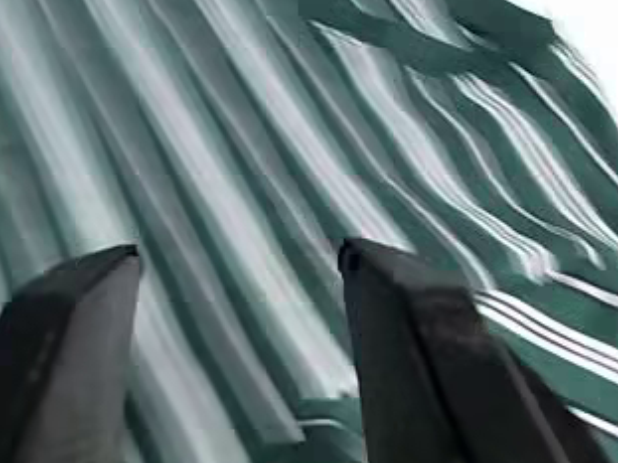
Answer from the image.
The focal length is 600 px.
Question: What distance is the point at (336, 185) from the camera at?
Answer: From the look of it, the point at (336, 185) is 7.4 inches from the camera.

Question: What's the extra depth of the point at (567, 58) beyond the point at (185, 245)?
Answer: Taking the point at (185, 245) as the reference, the point at (567, 58) is farther away by 2.6 inches.

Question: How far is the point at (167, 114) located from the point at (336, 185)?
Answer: In the real scene, the point at (167, 114) and the point at (336, 185) are separated by 2.3 inches, point to point.

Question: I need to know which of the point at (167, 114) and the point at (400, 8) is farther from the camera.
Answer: Between the point at (167, 114) and the point at (400, 8), the object deeper in the scene is the point at (400, 8).

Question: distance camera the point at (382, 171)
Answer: In this image, the depth of the point at (382, 171) is roughly 7.7 inches.

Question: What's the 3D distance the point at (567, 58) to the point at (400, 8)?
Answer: The segment joining the point at (567, 58) and the point at (400, 8) has a length of 2.6 inches.

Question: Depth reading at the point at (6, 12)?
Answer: The range from the camera to the point at (6, 12) is 7.2 inches.

